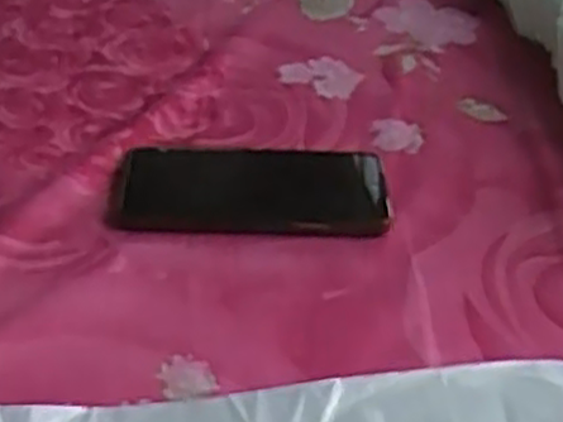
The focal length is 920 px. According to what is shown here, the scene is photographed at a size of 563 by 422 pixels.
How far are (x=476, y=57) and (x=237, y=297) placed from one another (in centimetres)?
31.3

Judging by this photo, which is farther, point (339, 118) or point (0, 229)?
point (339, 118)

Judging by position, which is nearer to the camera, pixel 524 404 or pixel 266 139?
pixel 524 404

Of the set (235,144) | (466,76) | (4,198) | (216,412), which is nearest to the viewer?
(216,412)

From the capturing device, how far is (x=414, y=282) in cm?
51.6

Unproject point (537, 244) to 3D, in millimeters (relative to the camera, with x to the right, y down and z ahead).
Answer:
(148, 19, 543)

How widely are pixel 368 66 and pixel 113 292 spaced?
0.945 feet

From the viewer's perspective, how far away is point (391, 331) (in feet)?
1.602

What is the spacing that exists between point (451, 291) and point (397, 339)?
48mm

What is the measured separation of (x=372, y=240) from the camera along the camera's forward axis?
0.543 metres

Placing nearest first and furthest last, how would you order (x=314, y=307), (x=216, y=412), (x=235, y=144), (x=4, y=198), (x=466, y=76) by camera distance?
1. (x=216, y=412)
2. (x=314, y=307)
3. (x=4, y=198)
4. (x=235, y=144)
5. (x=466, y=76)

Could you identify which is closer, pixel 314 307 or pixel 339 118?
pixel 314 307

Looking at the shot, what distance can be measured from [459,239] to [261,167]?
12.9cm

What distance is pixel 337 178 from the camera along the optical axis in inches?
22.31

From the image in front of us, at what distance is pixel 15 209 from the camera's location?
1.785 ft

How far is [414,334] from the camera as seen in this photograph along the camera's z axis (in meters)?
0.490

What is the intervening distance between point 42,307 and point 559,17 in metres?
0.406

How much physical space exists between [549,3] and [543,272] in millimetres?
236

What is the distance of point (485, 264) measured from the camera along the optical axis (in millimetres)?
528

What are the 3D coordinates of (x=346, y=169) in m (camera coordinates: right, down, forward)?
(0.040, -0.026, 0.577)

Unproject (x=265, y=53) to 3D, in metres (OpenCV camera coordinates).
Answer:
(-0.012, -0.116, 0.677)

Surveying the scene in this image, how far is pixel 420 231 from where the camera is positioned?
21.56 inches

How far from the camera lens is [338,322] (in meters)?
0.492
